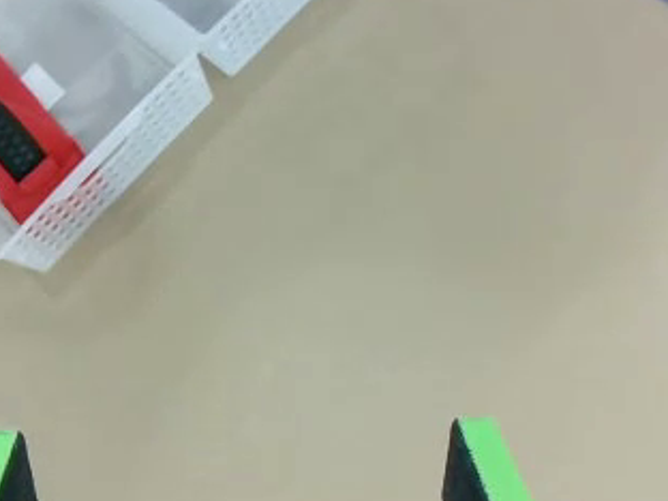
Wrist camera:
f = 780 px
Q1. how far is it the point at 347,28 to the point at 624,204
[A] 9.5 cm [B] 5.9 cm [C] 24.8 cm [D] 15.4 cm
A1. [C]

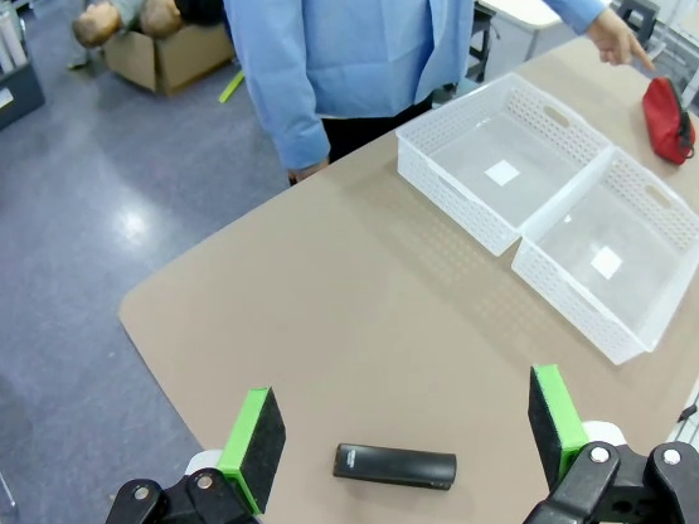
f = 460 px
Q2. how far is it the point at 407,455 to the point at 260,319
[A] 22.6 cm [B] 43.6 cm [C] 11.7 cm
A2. [A]

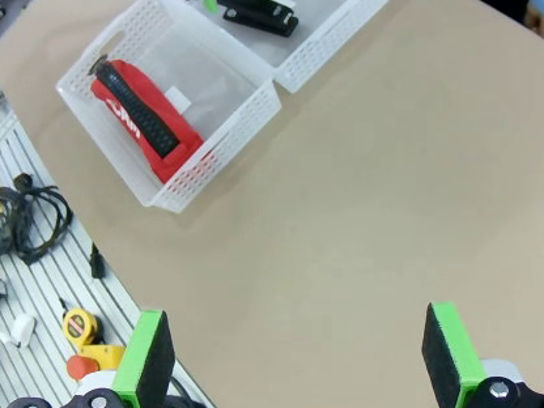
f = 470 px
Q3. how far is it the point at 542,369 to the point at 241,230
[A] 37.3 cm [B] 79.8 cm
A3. [A]

